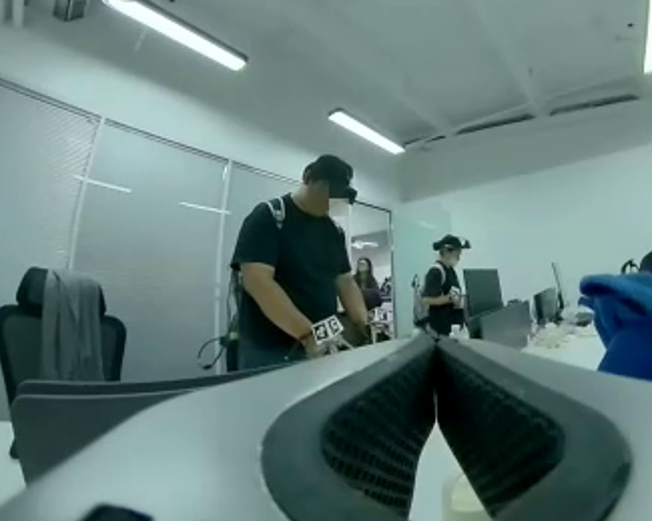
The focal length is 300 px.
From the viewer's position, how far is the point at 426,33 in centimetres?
219.3

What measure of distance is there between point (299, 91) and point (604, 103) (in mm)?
3837

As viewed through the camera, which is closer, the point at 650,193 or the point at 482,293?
the point at 482,293

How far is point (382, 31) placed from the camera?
2.285 metres

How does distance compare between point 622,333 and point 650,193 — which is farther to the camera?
point 650,193

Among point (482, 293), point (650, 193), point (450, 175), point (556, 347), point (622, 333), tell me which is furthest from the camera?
point (450, 175)

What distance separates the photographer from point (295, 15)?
6.805 feet

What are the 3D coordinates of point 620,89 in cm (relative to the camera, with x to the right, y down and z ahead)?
(342.4, -196.9, 207.0)

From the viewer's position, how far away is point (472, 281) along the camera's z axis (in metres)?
1.381

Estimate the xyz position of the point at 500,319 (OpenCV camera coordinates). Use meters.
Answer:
(0.702, 0.277, 1.133)

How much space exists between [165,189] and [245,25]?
1668mm

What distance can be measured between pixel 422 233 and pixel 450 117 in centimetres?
170.6

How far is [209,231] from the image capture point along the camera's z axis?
8.865 ft

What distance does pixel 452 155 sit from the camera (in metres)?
3.920

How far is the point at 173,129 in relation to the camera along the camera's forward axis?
243.7 centimetres

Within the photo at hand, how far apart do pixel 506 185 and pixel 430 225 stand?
1191mm

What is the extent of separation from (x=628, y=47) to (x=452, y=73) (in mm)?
1993

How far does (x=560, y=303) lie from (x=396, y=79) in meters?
2.806

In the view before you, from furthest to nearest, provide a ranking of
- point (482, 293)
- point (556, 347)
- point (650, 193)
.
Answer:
point (650, 193) → point (482, 293) → point (556, 347)

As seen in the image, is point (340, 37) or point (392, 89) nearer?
point (340, 37)

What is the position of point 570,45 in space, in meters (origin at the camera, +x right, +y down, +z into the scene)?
(2.254, -2.058, 1.775)

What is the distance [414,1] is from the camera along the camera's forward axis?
186.5cm

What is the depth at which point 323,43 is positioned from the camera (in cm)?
236.8
